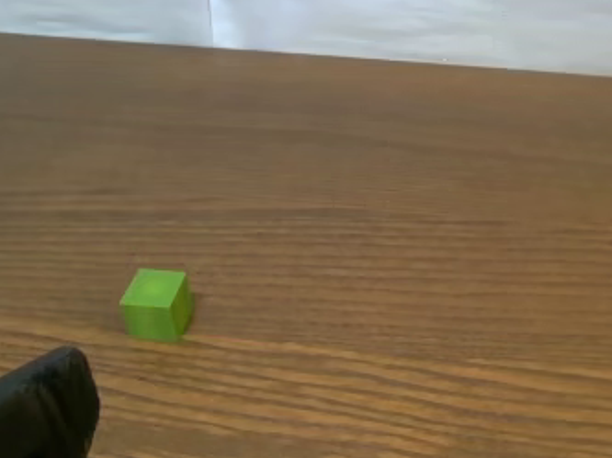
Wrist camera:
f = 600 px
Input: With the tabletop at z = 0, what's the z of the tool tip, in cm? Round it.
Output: approximately 17 cm
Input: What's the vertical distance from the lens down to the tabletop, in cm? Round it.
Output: approximately 25 cm
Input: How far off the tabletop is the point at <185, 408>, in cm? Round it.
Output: approximately 0 cm
